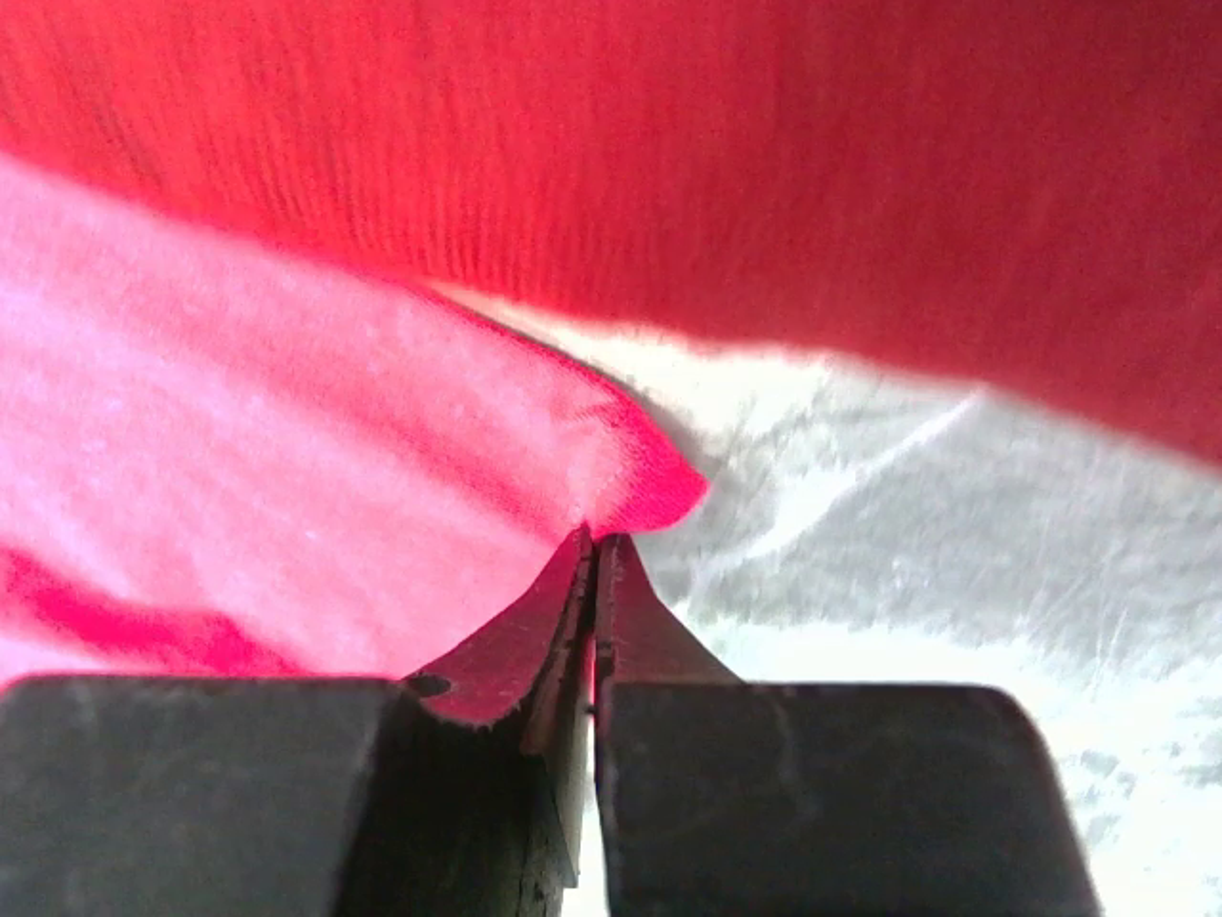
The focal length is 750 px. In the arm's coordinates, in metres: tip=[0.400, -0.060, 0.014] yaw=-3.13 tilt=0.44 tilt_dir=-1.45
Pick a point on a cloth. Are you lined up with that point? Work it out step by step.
Cloth: pixel (281, 467)
Going straight down, the gripper lands at: (600, 539)
Error right in the image ≈ -0.063 m
Error up in the image ≈ 0.015 m
Image right, in the arm's axes = (cos(yaw), sin(yaw)) = (cos(-3.13), sin(-3.13)) = (-1.000, -0.012)
Image up, in the arm's axes = (-sin(yaw), cos(yaw)) = (0.012, -1.000)
Move = error right × image right + error up × image up = -0.063 × (-1.000, -0.012) + 0.015 × (0.012, -1.000) = (0.063, -0.014) m
Goal = tip + move = (0.400, -0.060) + (0.063, -0.014) = (0.463, -0.074) m
Distance to move = √(0.063² + (-0.014)²) = 0.065 m
Lined up (within 0.02 m)? 0.065 ≥ 0.02, so no
